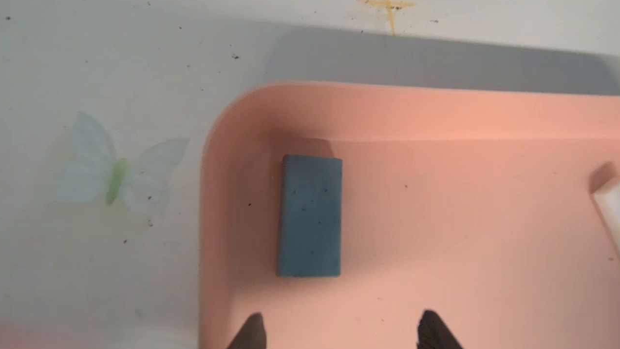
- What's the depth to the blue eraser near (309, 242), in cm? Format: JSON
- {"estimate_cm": 13}
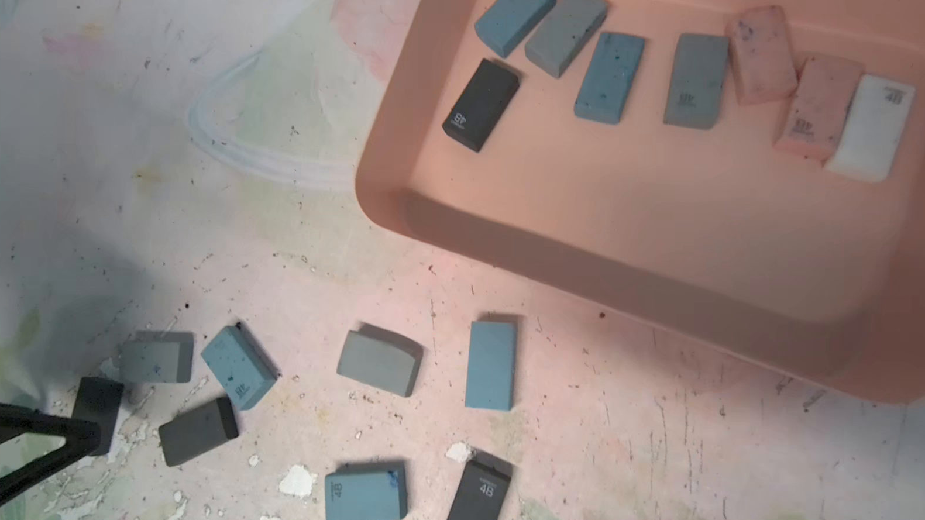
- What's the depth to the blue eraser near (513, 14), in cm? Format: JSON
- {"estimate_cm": 23}
